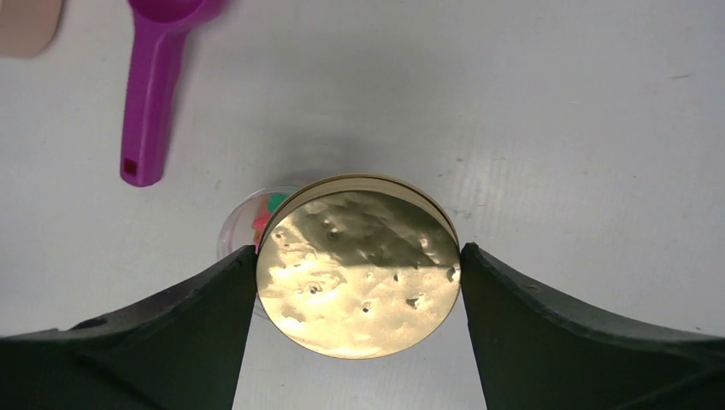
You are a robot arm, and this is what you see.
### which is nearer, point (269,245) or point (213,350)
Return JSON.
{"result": "point (213,350)"}

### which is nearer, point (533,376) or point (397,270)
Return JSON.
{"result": "point (533,376)"}

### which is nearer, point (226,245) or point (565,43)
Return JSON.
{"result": "point (565,43)"}

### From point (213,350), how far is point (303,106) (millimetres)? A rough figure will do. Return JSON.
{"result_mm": 194}

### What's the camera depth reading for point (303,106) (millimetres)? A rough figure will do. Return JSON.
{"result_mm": 260}

